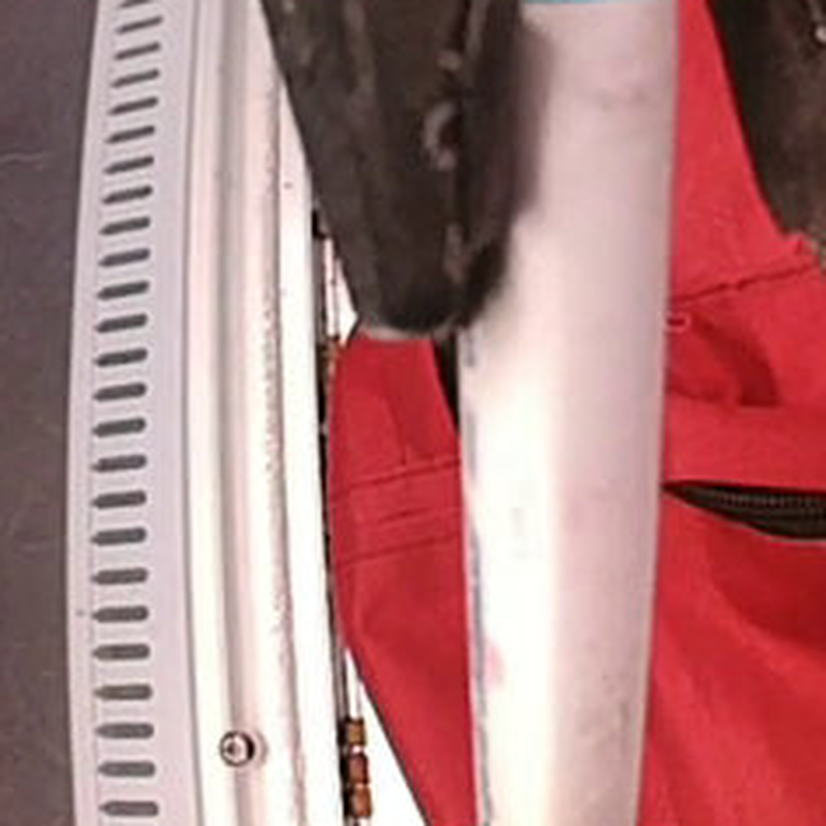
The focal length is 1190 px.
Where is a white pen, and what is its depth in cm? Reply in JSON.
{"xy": [554, 435], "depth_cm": 6.8}
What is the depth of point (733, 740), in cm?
21.1
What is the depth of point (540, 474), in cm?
6.9
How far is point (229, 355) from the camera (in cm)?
33.7
